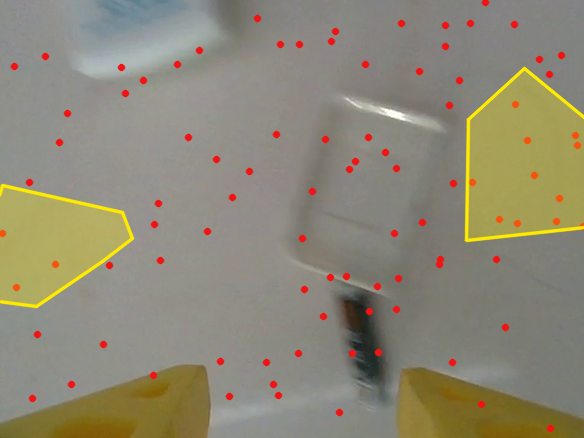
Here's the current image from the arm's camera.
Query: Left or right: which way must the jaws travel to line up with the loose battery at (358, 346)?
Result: The answer is right.
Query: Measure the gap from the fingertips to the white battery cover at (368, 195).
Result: My estimate: 8 cm.
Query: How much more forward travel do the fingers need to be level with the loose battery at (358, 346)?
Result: Still 6 cm.
